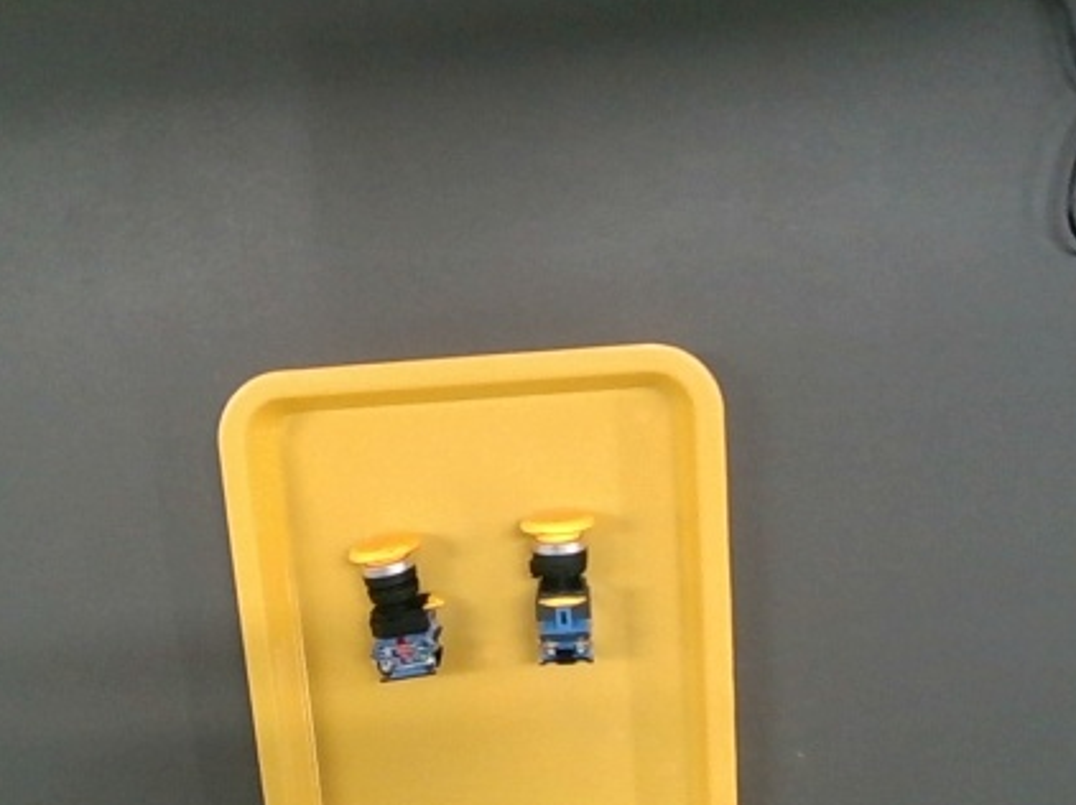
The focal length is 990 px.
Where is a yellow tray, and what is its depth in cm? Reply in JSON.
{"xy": [503, 798], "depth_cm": 57.9}
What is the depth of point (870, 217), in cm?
50.0
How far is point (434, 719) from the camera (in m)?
0.575
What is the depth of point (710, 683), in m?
0.526
